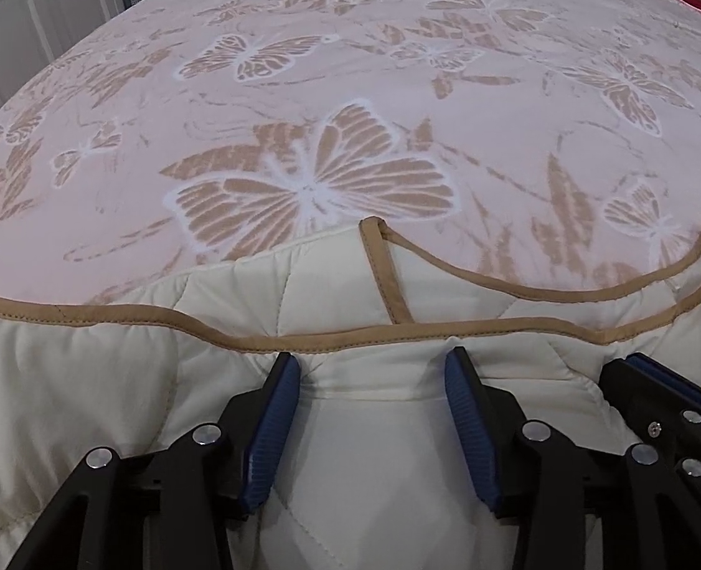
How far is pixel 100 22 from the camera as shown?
101.5 cm

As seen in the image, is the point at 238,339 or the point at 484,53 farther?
the point at 484,53

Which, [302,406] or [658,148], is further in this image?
[658,148]

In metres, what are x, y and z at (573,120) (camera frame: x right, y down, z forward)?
(0.134, -0.098, 0.189)

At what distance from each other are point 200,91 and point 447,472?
27.3 cm

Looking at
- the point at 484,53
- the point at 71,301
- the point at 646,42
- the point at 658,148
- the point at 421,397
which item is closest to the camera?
the point at 421,397

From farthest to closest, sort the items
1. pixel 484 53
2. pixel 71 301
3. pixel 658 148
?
1. pixel 484 53
2. pixel 658 148
3. pixel 71 301

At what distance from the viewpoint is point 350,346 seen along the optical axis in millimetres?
121

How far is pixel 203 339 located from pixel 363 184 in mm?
95

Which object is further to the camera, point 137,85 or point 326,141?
point 137,85

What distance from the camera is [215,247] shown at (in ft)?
0.498

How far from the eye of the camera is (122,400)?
100 millimetres

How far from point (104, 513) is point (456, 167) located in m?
0.180

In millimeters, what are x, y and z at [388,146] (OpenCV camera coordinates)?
(19, -68, 181)

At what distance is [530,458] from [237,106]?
238 millimetres

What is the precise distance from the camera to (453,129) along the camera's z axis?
0.611 feet

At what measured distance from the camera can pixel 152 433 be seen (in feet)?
0.327

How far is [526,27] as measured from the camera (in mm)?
291

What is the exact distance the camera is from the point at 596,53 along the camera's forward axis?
26.0cm

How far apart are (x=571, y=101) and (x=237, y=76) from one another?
0.237 meters

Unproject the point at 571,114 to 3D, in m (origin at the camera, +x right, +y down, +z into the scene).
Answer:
(0.136, -0.104, 0.192)

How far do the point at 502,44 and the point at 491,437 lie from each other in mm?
313

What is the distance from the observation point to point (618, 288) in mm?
124
